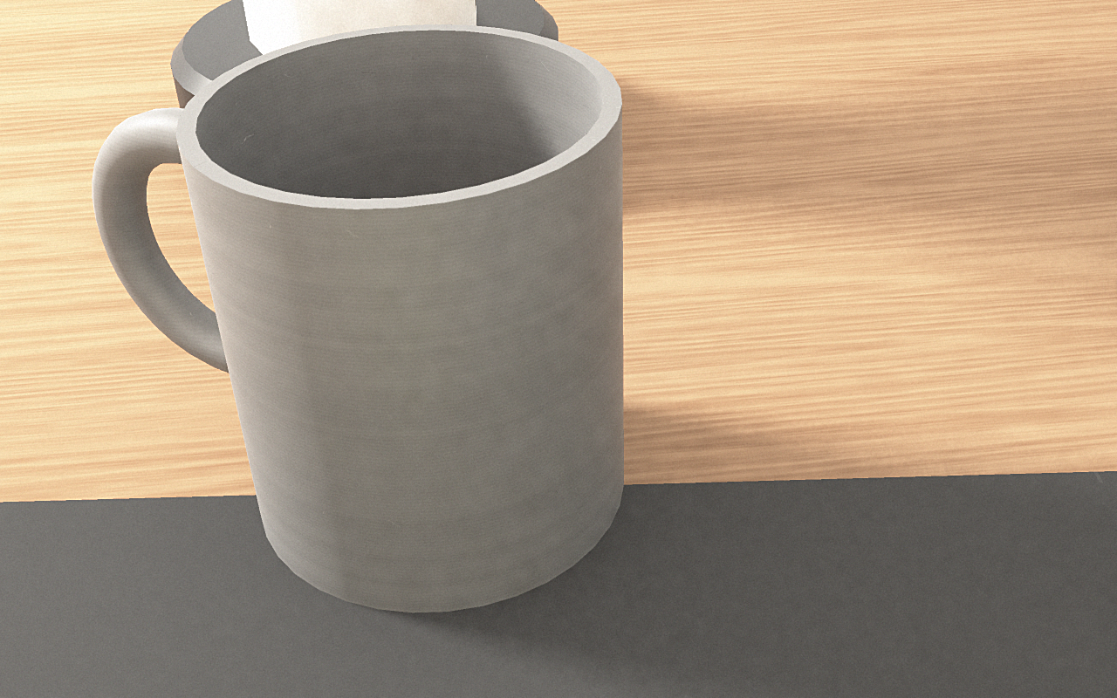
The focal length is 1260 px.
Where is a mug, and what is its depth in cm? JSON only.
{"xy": [403, 314], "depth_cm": 18.5}
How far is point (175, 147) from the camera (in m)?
0.224
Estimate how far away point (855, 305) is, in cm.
29.9
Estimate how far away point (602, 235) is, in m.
0.200
